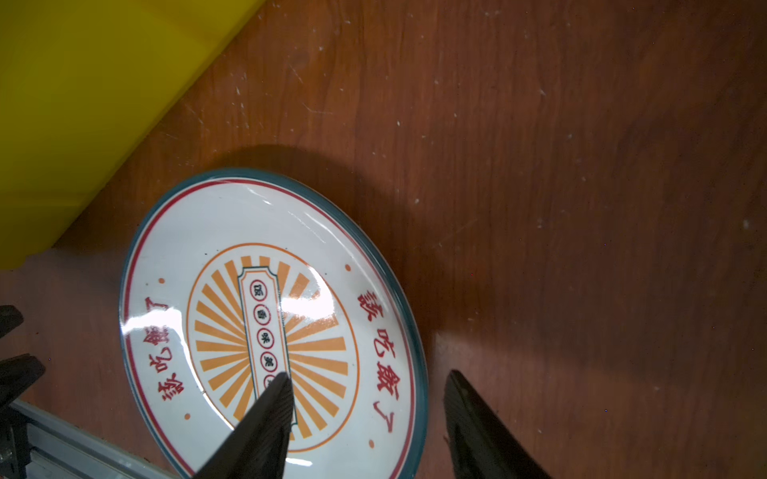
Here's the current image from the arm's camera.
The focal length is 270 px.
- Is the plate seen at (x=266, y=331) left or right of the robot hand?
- left
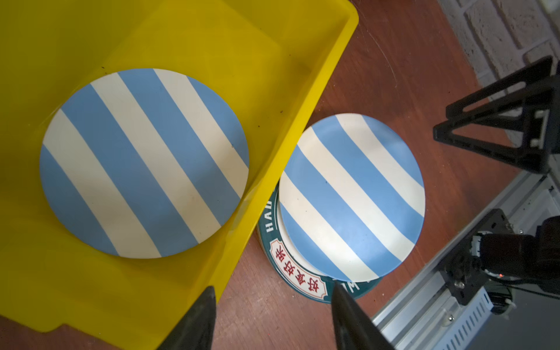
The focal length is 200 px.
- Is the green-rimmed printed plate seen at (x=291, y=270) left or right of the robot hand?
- right
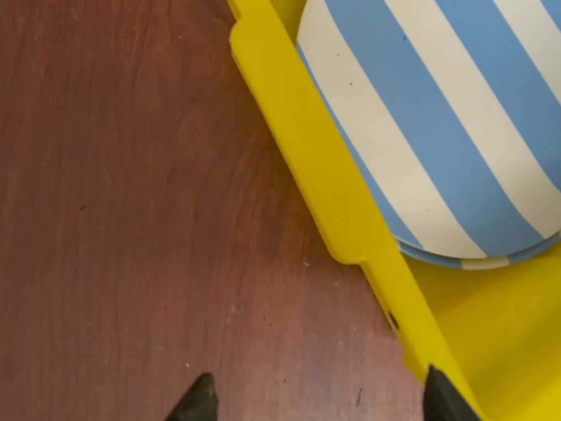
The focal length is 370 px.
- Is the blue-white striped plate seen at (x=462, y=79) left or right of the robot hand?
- right
